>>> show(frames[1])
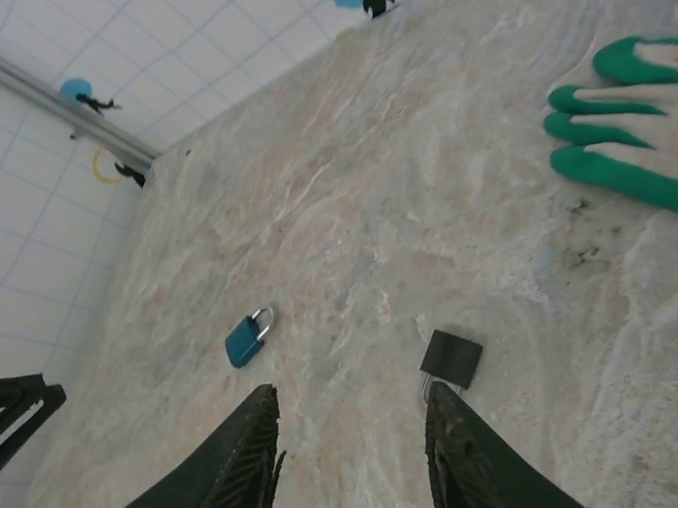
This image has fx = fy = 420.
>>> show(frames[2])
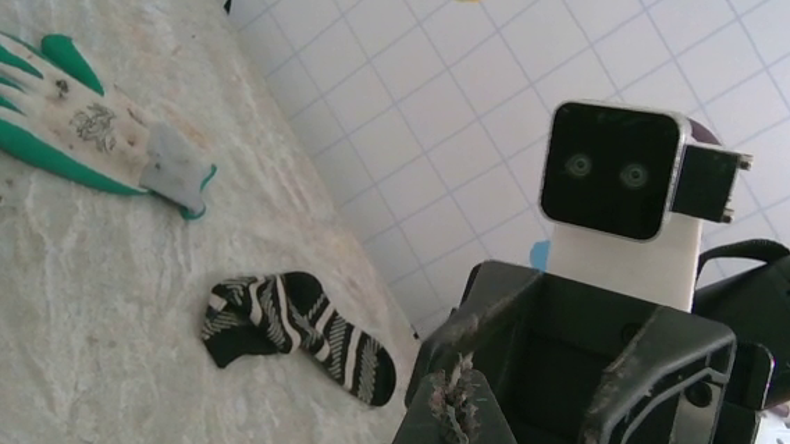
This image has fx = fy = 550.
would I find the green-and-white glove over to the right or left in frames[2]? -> left
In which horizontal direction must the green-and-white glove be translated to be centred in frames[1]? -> left
